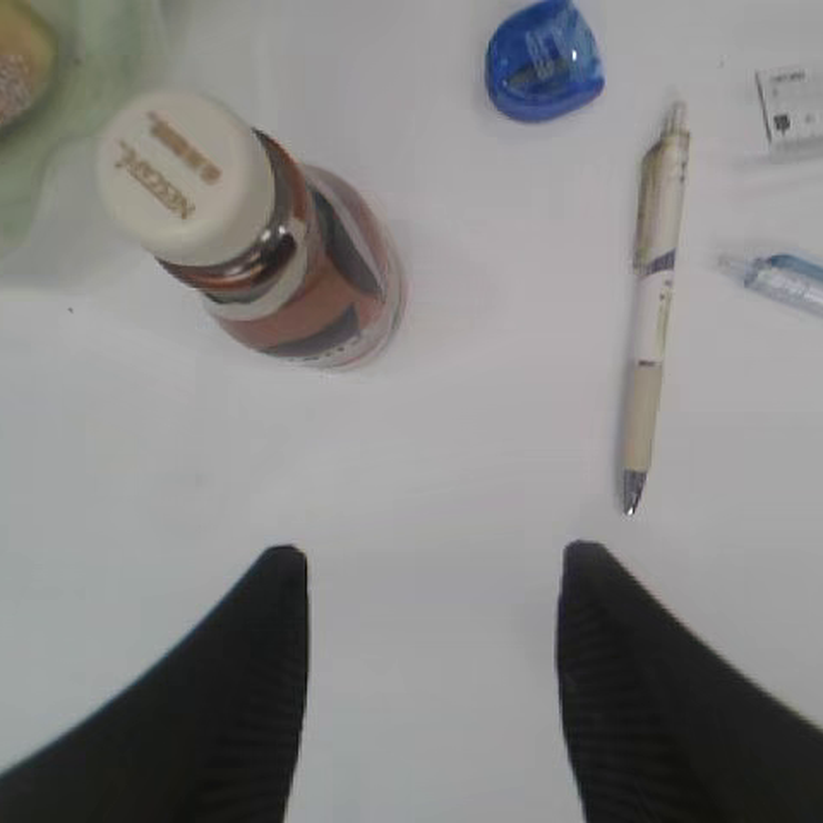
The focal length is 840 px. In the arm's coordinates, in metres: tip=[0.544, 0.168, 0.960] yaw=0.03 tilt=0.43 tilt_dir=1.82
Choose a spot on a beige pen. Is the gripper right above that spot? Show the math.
Beige pen: at (667, 158)
Going straight down, the gripper lands at: (475, 494)
Offset right in the picture: about 0.068 m
Offset up in the picture: about 0.120 m
Picture right, in the arm's axes = (cos(yaw), sin(yaw)) = (cos(0.03), sin(0.03)) = (1.000, 0.030)
Picture up, in the arm's axes = (-sin(yaw), cos(yaw)) = (-0.030, 1.000)
Move = offset right * picture right + offset up * picture up = 0.068 * (1.000, 0.030) + 0.120 * (-0.030, 1.000) = (0.064, 0.122) m
Target = tip + move = (0.544, 0.168) + (0.064, 0.122) = (0.608, 0.290) m
Distance to move = sqrt(0.064^2 + 0.122^2) = 0.138 m
Lined up (within 0.02 m)? 0.138 >= 0.02, so no
